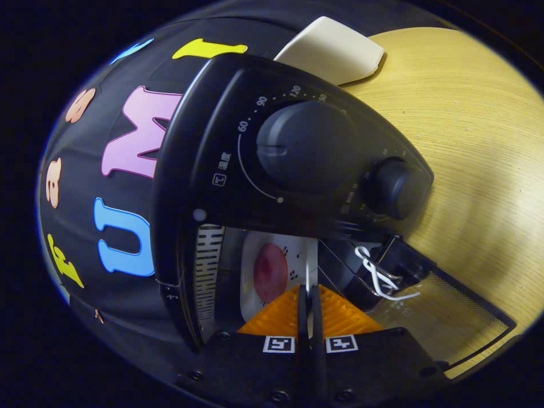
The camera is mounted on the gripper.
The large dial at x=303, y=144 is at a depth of 5.9 centimetres.
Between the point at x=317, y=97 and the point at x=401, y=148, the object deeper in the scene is the point at x=401, y=148.
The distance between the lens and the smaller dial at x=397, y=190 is 7.4 centimetres.
